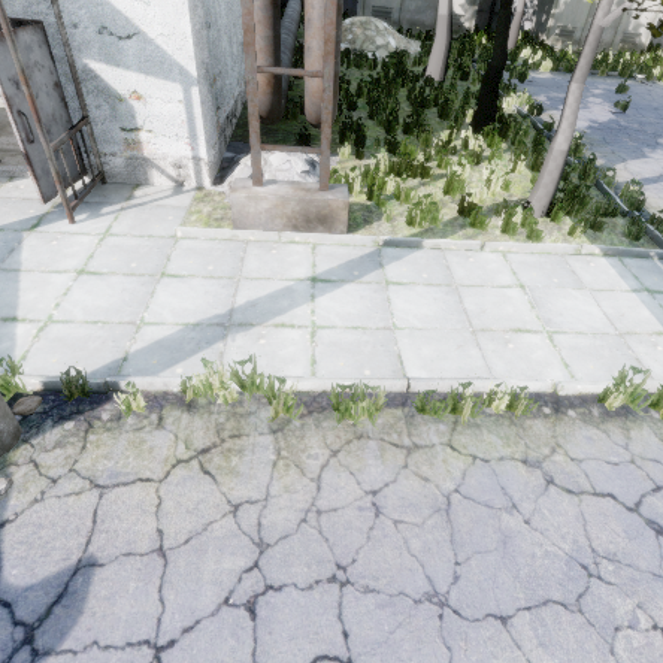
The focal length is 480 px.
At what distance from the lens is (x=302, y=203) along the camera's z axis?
7.29m

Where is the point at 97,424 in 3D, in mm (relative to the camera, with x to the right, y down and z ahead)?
(-2149, 872, 4606)

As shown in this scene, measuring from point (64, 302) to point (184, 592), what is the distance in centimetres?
396

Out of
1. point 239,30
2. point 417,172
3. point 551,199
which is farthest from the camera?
point 239,30

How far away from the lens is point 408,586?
11.6ft

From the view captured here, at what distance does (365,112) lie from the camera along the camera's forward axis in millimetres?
12807

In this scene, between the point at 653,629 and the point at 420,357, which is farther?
the point at 420,357

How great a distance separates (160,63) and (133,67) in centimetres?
41

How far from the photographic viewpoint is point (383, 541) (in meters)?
3.79

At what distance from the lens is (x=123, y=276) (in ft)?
21.2

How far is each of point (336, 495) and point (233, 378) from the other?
5.30 ft

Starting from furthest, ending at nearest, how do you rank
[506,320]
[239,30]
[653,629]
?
[239,30] → [506,320] → [653,629]

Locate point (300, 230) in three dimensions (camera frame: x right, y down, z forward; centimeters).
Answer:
(-45, -157, 758)

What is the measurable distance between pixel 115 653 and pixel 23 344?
351 centimetres

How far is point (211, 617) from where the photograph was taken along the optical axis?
132 inches

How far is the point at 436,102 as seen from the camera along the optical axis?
13501 millimetres

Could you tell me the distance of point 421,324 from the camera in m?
5.97

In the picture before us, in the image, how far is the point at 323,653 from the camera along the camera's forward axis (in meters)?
3.19

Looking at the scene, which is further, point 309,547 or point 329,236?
point 329,236

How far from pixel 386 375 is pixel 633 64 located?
943 inches

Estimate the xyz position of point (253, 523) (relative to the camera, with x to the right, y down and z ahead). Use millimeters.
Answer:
(-621, 1555, 3890)

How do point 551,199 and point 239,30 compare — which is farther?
point 239,30

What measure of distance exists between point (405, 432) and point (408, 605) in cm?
160
